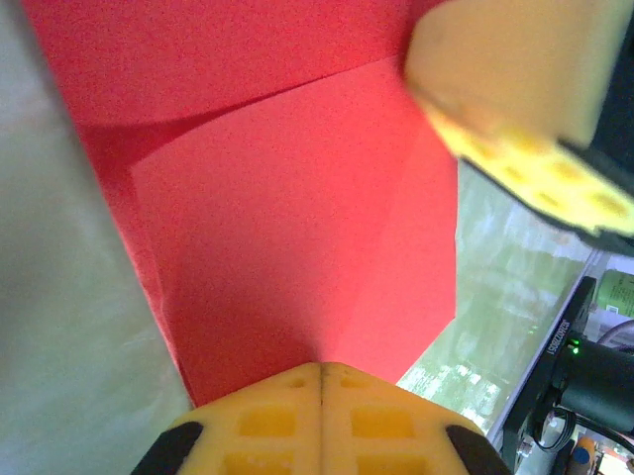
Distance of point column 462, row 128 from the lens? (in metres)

0.089 metres

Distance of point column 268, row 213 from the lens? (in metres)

0.072 metres

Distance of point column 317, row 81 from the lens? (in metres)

0.072 metres

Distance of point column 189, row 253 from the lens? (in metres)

0.062 metres

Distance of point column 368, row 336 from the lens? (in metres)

0.109 metres

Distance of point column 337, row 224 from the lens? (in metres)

0.087 metres

